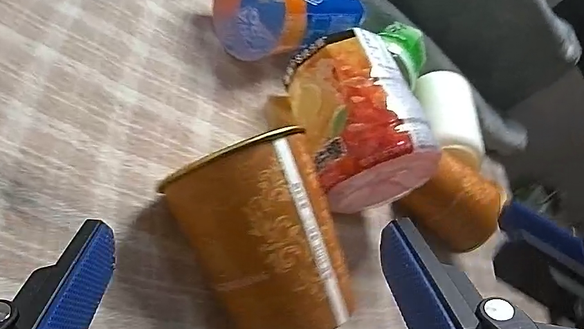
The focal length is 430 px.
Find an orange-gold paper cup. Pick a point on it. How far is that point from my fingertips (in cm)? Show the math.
Where the fingertips would meet: pixel (250, 223), depth: about 13.1 cm
Orange-gold paper cup: pixel (252, 212), depth: about 15.6 cm
Forward = object depth - fingertip depth = 15.6 - 13.1 = 2.5 cm
Right of the fingertips: about 0.1 cm
Down from the fingertips: about 0.2 cm
Straight-line distance = sqrt(forward^2 + right^2 + down^2) = sqrt(2.5^2 + 0.1^2 + 0.2^2) = 2.5 cm
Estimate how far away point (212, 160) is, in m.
0.157
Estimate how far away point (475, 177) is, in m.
0.311
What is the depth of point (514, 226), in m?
0.195
